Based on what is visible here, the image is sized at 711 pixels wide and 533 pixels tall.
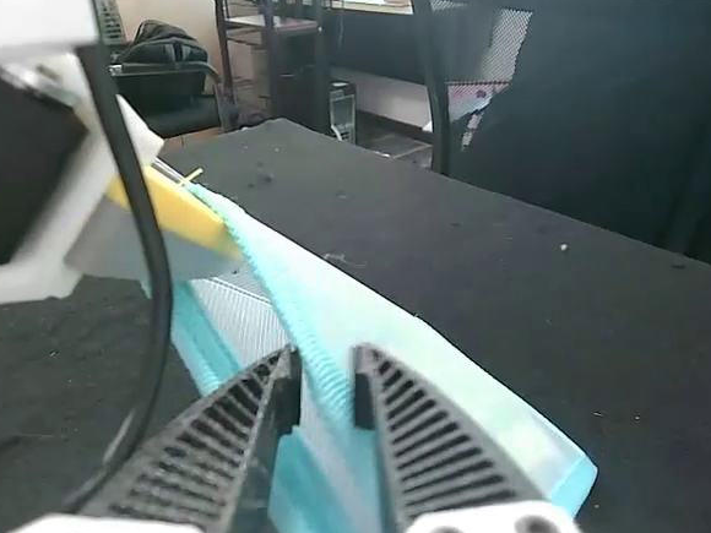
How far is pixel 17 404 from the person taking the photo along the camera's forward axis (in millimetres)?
319

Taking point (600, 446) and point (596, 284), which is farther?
point (596, 284)

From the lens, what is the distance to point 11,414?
1.027 ft

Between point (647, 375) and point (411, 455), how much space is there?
264 millimetres

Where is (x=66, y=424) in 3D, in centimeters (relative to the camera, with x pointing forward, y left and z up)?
(30.3, 15.8, -8.7)

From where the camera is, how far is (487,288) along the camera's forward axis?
0.38 m

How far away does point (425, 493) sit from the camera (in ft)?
0.28

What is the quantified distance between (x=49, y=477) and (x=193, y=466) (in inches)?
9.22

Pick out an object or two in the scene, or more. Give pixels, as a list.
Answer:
- chair (576, 87)

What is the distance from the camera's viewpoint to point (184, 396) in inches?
12.52

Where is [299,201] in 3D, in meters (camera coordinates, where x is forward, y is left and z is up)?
(0.506, 0.051, 0.059)

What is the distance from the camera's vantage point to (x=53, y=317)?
0.39 metres

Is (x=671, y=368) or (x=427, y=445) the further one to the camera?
(x=671, y=368)

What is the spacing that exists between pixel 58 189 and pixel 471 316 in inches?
11.35

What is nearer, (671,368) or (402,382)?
(402,382)

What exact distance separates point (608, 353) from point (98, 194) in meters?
0.30

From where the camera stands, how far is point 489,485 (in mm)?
86

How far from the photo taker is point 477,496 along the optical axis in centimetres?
8.5
